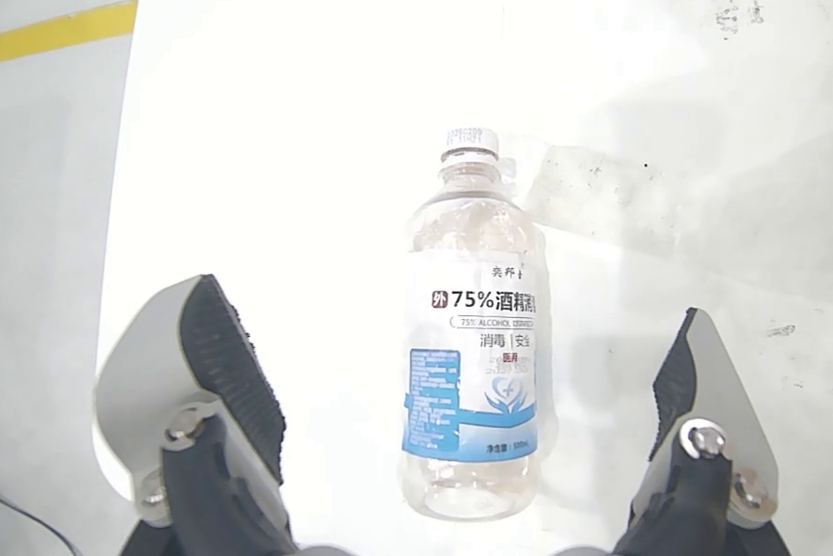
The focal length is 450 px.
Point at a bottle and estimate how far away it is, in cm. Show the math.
Location: (475, 347)
Edge pixels: (475, 129), (479, 521)
Size in the image = √((479 − 475)² + (521 − 129)²) = 392 px
True size ≈ 17.7 cm
Distance from the camera = focal length × true size / size in the image = 450 × 17.7 / 392 = 20.3 cm
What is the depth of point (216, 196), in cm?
29.9
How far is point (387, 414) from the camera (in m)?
0.26
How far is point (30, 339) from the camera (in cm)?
111.3
